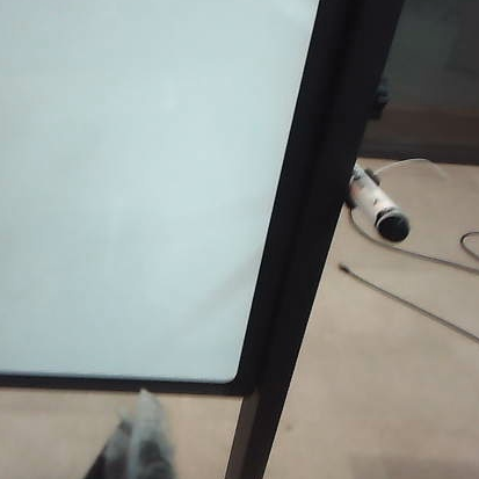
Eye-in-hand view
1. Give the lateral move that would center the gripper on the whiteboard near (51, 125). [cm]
6.7 centimetres to the left.
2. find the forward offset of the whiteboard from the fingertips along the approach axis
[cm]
20.6 centimetres.
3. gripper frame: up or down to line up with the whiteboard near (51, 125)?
Down.
